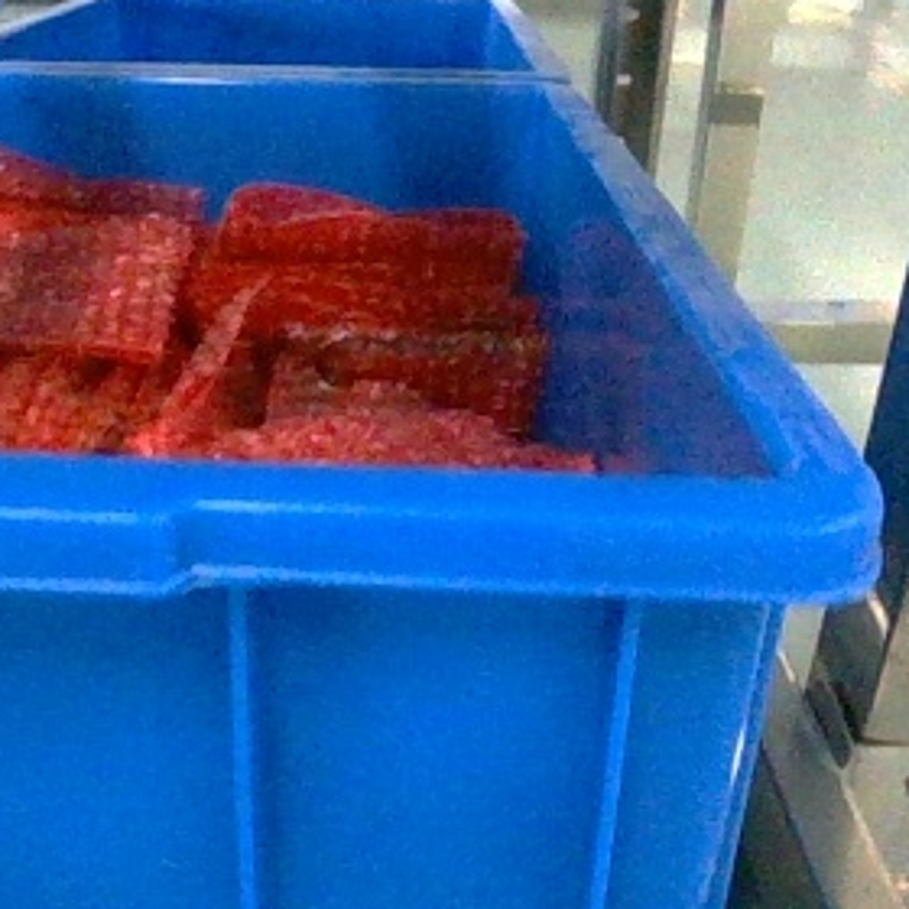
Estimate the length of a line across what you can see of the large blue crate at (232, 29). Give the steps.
Actual size ≈ 34.5 cm
Edge pixels: (15, 25), (541, 37)
Apparent size = √((541 − 15)² + (37 − 25)²) = 526 px
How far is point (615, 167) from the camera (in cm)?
47.1
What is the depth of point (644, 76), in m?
0.932
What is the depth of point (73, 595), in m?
0.219
